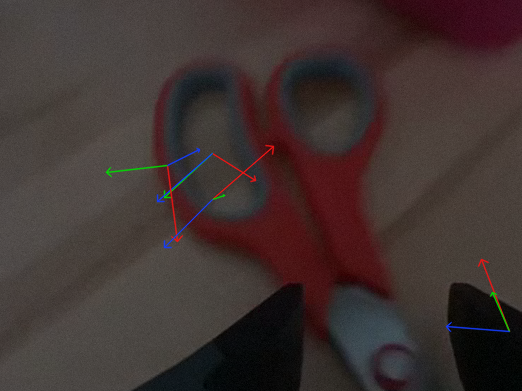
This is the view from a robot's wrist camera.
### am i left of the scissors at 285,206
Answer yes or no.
no

